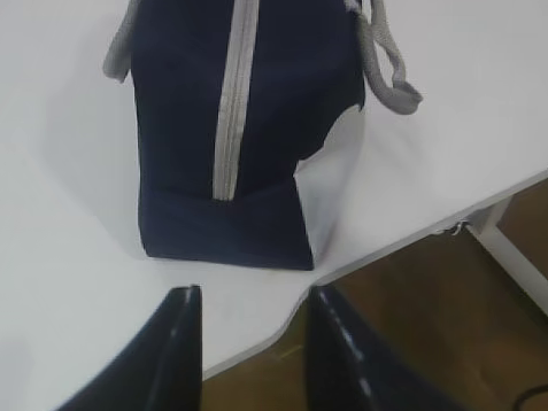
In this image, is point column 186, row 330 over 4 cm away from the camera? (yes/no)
Yes
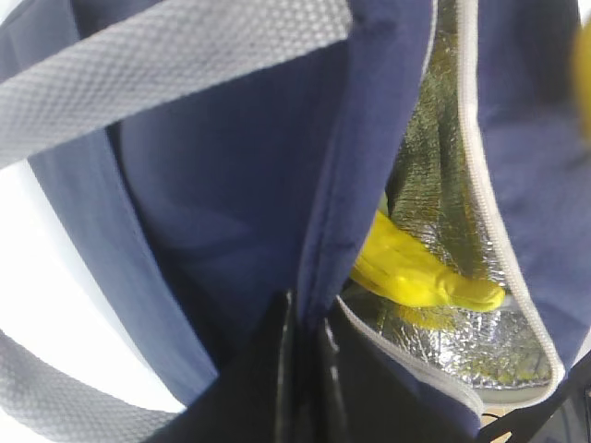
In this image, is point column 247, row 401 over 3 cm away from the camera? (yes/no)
Yes
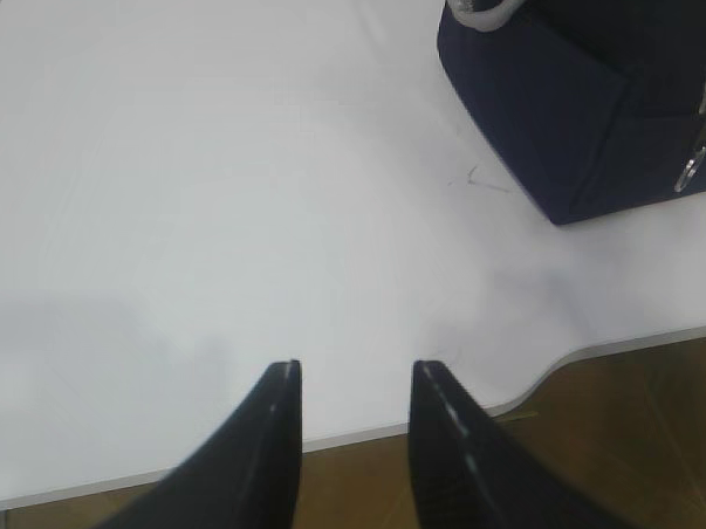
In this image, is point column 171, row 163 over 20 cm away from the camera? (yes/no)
Yes
